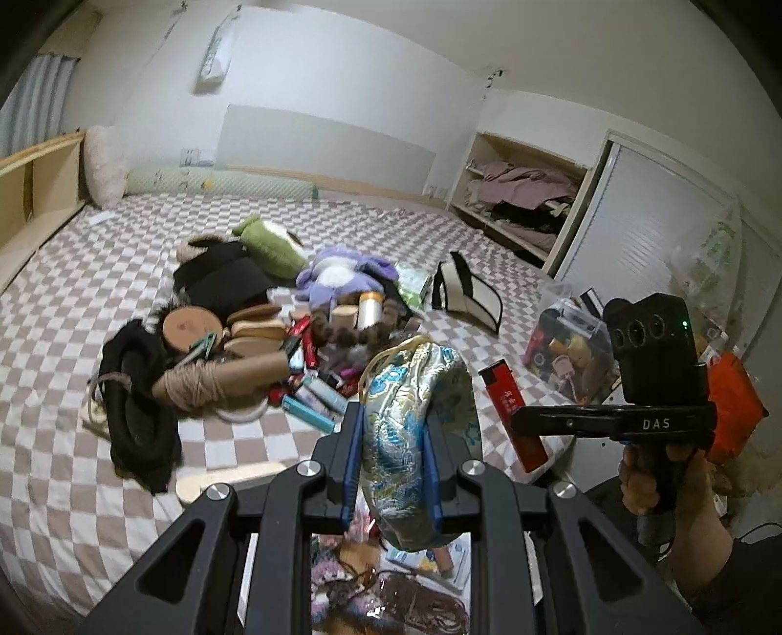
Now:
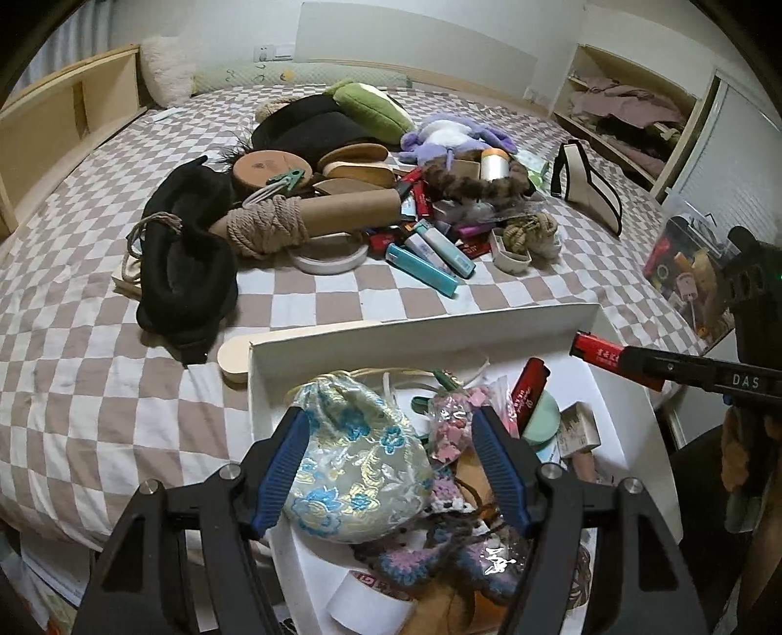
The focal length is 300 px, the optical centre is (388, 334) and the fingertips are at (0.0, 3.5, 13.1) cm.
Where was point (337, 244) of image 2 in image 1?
[246, 397]
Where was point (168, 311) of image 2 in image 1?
[136, 458]
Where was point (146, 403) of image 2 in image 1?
[132, 521]
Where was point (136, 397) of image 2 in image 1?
[123, 516]
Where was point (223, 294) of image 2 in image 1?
[171, 444]
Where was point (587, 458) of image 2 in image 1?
[443, 551]
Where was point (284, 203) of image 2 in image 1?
[204, 371]
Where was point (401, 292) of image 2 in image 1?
[294, 435]
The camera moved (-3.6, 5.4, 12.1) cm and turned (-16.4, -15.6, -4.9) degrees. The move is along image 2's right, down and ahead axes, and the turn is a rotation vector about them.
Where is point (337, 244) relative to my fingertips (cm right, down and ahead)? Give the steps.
Same point in image 1: (246, 397)
Lens distortion: too large to triangulate
Depth ~ 30.9 cm
Right of the camera ~ -5.4 cm
Down from the camera ~ -9.6 cm
From the fingertips = (right, down, depth) - fingertips = (-5.4, -9.6, 30.9) - (0.0, 3.5, 13.1) = (-5.4, -13.1, 17.8) cm
Between the fingers? no
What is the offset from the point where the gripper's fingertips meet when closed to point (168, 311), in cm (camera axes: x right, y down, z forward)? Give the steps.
Same point in image 1: (136, 458)
Lens distortion: too large to triangulate
Depth ~ 18.8 cm
Right of the camera ~ -17.1 cm
Down from the camera ~ -1.8 cm
From the fingertips = (right, down, depth) - fingertips = (-17.1, -1.8, 18.8) - (0.0, 3.5, 13.1) = (-17.1, -5.3, 5.7) cm
Between the fingers? no
